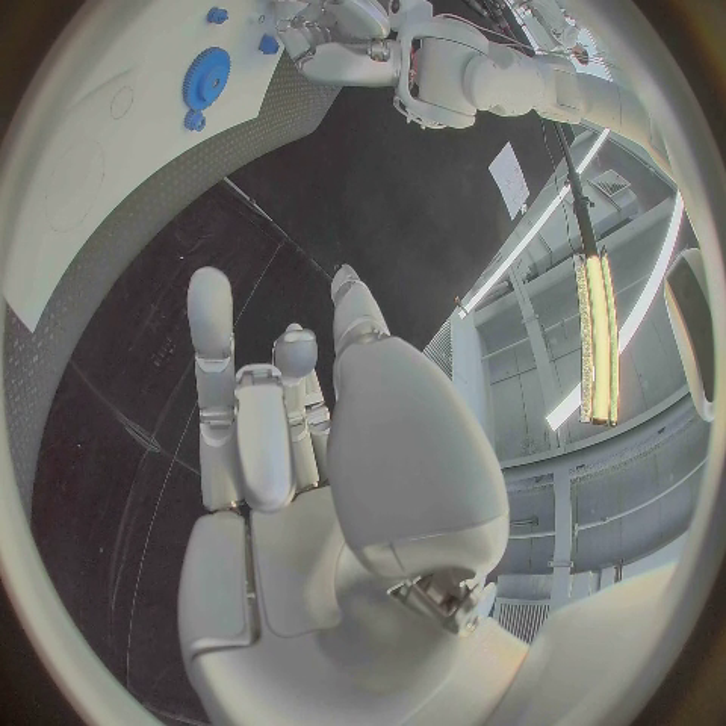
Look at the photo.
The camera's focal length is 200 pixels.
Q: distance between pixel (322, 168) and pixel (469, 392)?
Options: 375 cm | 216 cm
216 cm
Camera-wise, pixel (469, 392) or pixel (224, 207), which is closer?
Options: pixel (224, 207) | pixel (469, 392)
pixel (224, 207)
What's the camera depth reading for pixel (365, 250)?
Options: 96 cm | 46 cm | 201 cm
96 cm
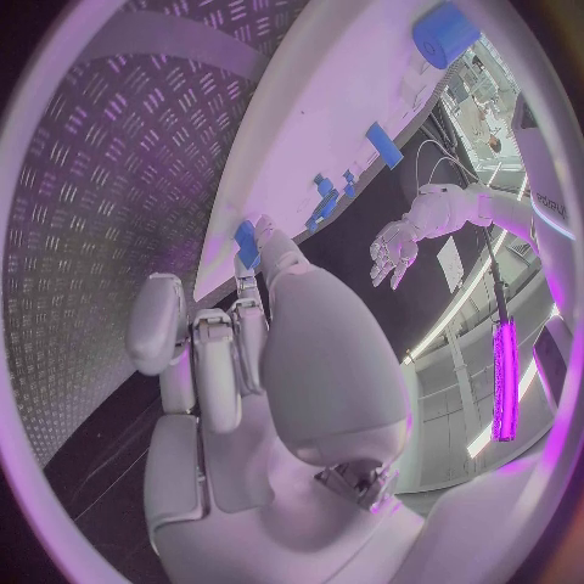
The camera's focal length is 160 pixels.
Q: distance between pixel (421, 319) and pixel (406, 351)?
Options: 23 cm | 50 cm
23 cm
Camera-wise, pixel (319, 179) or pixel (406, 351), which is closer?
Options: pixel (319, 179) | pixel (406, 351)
pixel (319, 179)
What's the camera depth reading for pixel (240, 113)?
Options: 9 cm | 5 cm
5 cm
